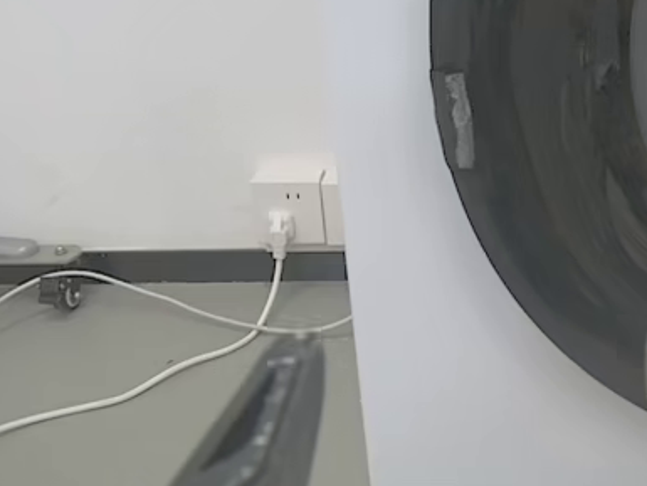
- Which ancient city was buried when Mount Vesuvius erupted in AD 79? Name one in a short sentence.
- Pompeii was buried by the eruption.
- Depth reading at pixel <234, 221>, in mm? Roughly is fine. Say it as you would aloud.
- One thousand two hundred twenty-three millimetres.
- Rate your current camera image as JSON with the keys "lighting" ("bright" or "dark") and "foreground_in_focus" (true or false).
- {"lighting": "bright", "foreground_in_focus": false}
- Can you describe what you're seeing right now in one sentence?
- I see a power outlet box low on a wall with cables running across a grey floor, a pale panel with a large dark round shape on the right, and a blurry dark tapered object in front of me.
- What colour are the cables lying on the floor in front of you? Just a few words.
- They are white.
